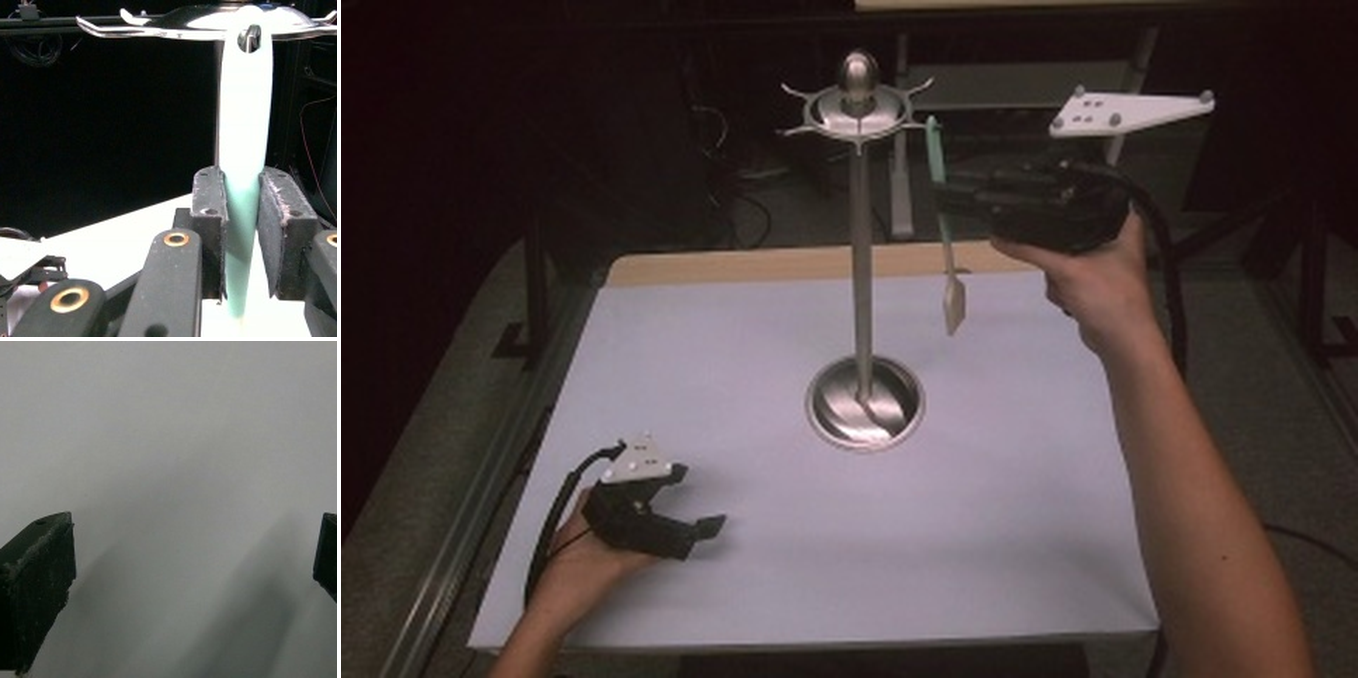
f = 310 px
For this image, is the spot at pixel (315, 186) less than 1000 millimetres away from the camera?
No.
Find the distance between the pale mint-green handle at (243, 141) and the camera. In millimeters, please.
89 millimetres.
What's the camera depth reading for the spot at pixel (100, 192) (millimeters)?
1253 millimetres.
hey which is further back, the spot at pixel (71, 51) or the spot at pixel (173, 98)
The spot at pixel (173, 98).
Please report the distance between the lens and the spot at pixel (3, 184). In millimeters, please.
1092 millimetres.
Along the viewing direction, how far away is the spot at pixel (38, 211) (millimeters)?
1181 millimetres.
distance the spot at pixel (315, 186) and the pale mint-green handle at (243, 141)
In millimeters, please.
1584 millimetres.
